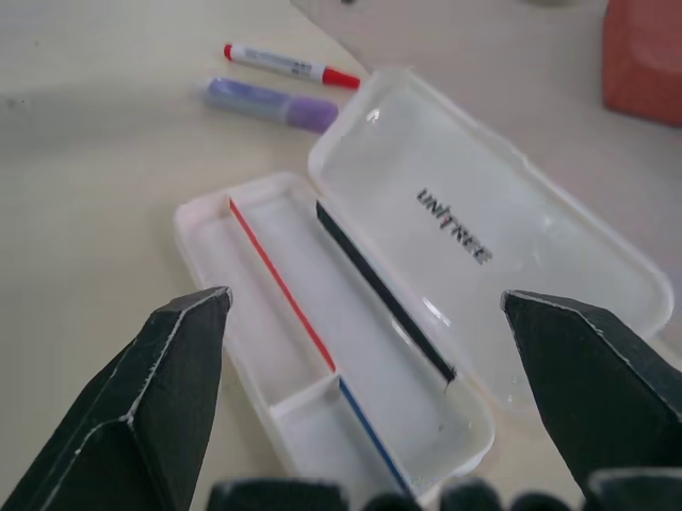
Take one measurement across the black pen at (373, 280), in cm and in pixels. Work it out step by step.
Real size ≈ 12.7 cm
Endpoints: (316, 208), (452, 379)
Size in pixels = √((452 − 316)² + (379 − 208)²) = 218 px
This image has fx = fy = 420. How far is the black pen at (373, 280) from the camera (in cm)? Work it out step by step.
Distance from the camera = focal length × real size ÷ size in pixels = 420 × 12.7 ÷ 218 = 24.5 cm
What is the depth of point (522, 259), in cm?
19.7
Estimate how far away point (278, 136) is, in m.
0.32
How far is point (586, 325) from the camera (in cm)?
7.3
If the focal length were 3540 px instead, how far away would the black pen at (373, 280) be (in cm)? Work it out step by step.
Distance from the camera = focal length × real size ÷ size in pixels = 3540 × 12.7 ÷ 218 = 206.2 cm
